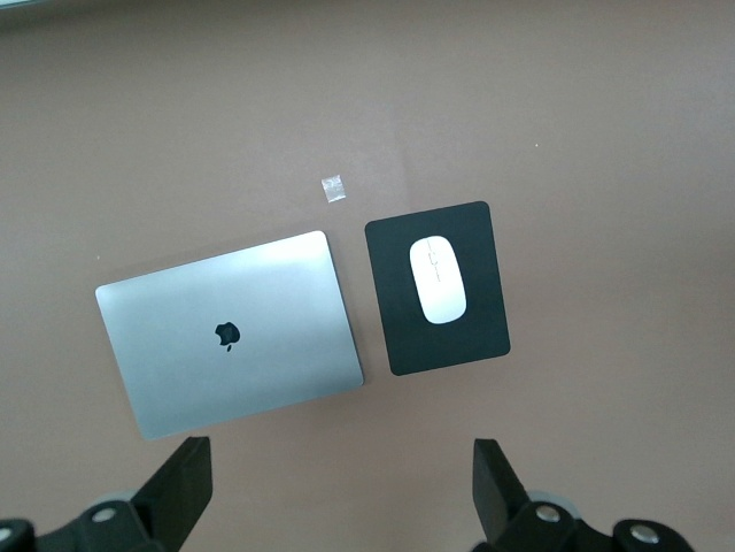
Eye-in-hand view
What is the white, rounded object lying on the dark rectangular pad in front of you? It is a computer mouse.
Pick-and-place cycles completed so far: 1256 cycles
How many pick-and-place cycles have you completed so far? I have completed 1256 cycles so far.
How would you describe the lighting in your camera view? Somewhat dim and uneven
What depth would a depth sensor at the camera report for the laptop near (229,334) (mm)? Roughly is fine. 569 mm, roughly.
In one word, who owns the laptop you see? Unknown
